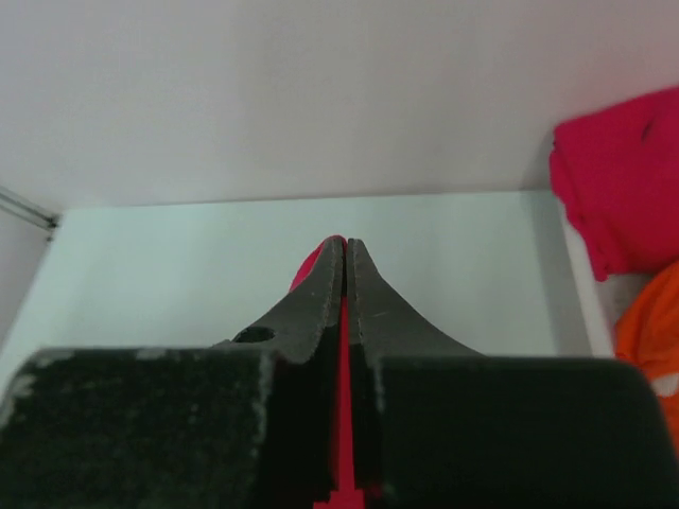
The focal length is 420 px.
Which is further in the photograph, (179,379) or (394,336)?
(394,336)

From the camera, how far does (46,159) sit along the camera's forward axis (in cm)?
52.7

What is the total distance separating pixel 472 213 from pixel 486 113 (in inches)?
7.34

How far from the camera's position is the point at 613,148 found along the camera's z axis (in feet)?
1.295

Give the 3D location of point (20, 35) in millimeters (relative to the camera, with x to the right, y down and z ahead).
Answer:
(-285, -204, 364)

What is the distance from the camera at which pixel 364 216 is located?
0.586 metres

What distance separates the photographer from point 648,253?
1.337 feet

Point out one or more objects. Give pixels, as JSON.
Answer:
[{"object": "red strip", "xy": [343, 424]}]

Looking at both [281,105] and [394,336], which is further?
[281,105]

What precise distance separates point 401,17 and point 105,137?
0.367m

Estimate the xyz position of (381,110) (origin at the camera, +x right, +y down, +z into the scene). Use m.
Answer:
(0.046, -0.147, 0.400)

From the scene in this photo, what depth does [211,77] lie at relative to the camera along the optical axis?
1.242ft

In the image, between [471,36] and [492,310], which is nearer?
[471,36]

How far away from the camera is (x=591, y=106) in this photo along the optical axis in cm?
37.4

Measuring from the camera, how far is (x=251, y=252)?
611 millimetres

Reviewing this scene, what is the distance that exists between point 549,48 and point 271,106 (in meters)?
0.254

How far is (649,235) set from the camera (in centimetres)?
39.9

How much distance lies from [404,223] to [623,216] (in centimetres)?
26.1
